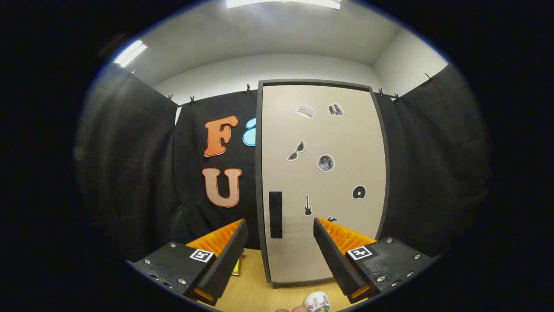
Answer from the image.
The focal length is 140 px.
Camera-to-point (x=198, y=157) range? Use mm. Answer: 904mm.
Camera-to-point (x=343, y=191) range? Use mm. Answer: 327mm.
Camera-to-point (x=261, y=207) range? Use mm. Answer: 342mm.
